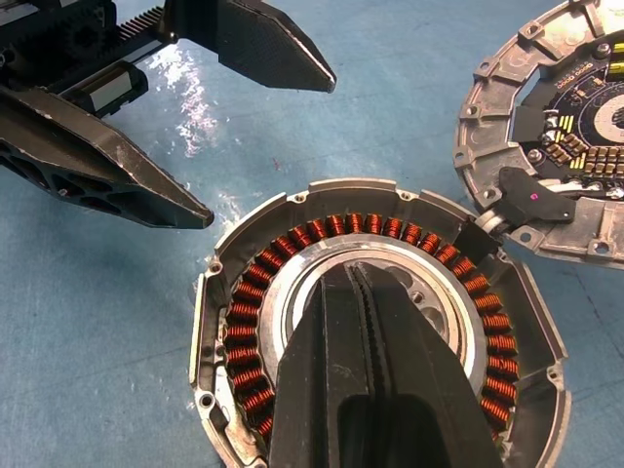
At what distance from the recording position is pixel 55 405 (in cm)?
11.8

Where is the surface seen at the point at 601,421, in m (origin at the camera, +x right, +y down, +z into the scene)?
(0.092, 0.058, 0.118)

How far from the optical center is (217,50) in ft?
0.507

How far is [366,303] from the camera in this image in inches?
2.98

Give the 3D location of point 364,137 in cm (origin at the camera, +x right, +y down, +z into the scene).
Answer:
(2.8, -4.6, 18.3)

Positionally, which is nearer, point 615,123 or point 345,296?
point 345,296

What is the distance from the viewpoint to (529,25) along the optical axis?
0.126 m

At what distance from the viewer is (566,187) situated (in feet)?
0.357

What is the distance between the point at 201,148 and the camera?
0.179 metres

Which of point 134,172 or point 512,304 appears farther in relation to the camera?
point 512,304

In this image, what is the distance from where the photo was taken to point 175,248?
0.149 meters

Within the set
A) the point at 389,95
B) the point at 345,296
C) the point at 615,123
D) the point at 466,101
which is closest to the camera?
the point at 345,296

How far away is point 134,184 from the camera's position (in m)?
0.093

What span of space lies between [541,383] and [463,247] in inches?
1.73

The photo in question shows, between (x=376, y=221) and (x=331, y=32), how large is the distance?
16.2 centimetres

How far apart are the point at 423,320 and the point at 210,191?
11.7 cm

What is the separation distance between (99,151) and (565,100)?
13.5cm

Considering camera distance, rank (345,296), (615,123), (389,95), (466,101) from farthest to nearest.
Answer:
(389,95), (466,101), (615,123), (345,296)

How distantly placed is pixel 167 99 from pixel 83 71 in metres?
0.069

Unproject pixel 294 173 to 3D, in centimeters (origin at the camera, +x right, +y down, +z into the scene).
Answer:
(-0.5, -2.7, 17.1)

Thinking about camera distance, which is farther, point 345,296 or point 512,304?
point 512,304

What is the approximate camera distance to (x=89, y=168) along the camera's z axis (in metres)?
0.094

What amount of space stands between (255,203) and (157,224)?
0.059 meters
